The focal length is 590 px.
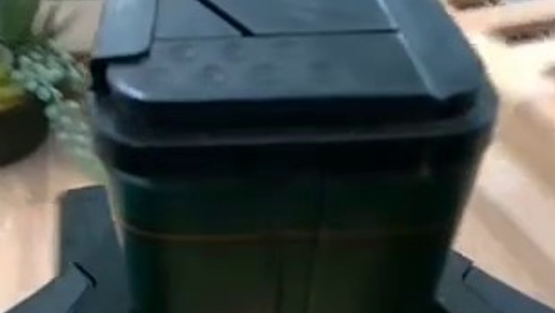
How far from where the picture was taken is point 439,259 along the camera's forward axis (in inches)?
2.26

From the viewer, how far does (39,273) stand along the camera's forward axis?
324 millimetres

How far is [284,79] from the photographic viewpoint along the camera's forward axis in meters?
0.05

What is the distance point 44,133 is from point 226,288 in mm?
386

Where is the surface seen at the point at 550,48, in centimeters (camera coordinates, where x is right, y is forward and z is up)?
(8.2, 19.0, 3.3)

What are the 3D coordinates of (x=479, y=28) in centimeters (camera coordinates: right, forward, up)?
(6.5, 20.1, 4.2)

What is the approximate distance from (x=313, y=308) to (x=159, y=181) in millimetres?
21

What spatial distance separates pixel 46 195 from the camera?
37.6 centimetres

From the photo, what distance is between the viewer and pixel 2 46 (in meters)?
0.37

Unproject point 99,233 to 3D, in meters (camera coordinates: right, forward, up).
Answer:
(-0.075, 0.241, -0.032)

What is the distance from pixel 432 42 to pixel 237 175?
0.02m

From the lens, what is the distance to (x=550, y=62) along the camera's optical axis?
183 millimetres

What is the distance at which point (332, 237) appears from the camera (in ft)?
0.17

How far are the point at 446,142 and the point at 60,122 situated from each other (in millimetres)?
375

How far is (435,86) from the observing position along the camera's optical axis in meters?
0.05

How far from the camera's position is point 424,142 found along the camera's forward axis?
1.92 inches

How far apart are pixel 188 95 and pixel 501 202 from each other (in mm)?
362
